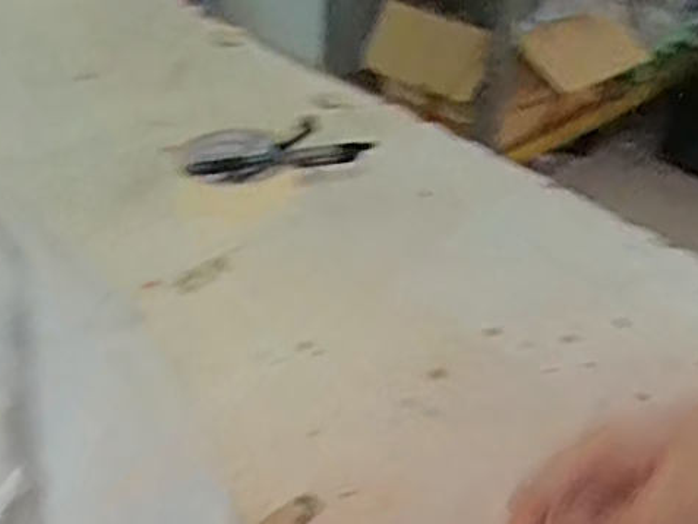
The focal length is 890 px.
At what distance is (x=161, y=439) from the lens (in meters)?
0.46

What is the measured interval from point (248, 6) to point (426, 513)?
182.1cm

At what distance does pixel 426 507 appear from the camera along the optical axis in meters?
0.45

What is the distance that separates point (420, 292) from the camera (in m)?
0.59

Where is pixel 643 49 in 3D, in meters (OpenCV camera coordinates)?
(0.682, -0.494, 2.065)

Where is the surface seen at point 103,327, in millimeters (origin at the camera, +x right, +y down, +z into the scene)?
(-143, 38, 517)

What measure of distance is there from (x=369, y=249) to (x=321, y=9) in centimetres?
150.7

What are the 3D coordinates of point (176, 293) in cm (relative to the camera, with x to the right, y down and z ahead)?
(-10.8, 2.0, 55.9)

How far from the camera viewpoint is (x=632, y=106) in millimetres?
1855

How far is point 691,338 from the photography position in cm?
54.0

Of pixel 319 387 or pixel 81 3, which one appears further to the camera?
pixel 81 3

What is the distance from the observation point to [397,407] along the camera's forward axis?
0.50m

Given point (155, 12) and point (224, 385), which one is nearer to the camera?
point (224, 385)

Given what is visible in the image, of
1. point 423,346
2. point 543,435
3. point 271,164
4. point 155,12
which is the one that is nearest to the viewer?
point 543,435

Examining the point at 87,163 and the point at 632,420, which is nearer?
the point at 632,420

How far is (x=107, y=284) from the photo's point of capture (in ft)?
1.83

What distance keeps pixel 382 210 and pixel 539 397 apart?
20.0cm

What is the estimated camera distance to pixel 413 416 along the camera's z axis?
1.627 feet

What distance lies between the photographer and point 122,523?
41.1 cm

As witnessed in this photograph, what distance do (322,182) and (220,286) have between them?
122 millimetres

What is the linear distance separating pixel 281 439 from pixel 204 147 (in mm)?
297

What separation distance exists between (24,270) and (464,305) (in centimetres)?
28.0

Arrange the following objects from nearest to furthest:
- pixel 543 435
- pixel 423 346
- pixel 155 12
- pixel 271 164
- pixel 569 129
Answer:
pixel 543 435, pixel 423 346, pixel 271 164, pixel 155 12, pixel 569 129
